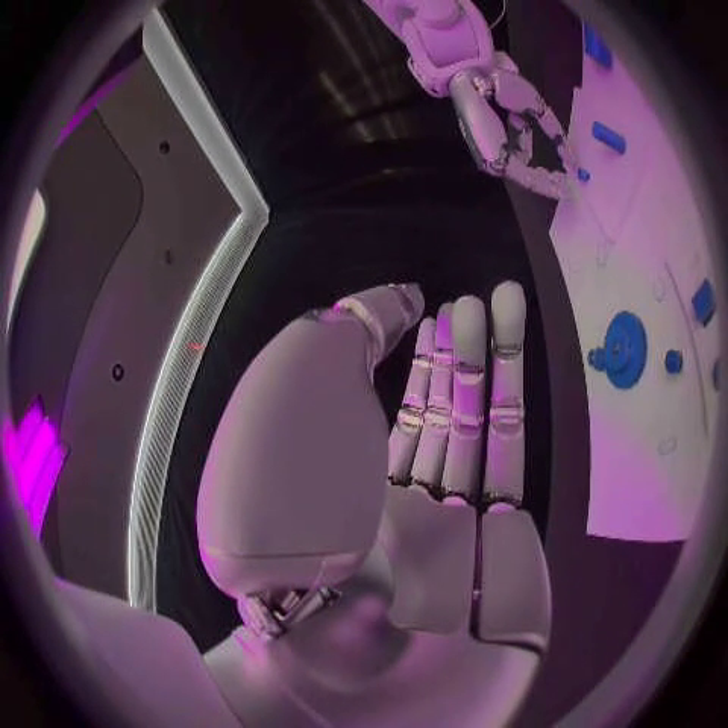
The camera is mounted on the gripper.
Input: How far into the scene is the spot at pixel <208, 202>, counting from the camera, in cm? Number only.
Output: 118.3
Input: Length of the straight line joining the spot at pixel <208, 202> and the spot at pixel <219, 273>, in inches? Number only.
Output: 20.0
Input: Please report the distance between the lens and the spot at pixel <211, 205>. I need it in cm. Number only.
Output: 121.7
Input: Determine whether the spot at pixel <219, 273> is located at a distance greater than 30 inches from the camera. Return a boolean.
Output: True
